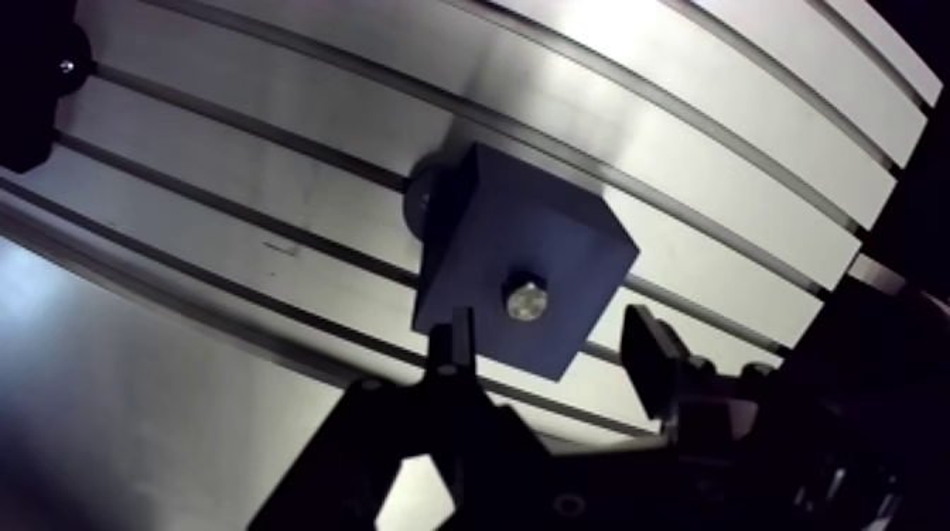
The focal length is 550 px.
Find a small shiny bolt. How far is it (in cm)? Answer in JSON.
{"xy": [526, 301], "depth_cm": 22.1}
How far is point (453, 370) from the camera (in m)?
0.133
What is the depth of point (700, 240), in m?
0.291
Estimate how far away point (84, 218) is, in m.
0.294
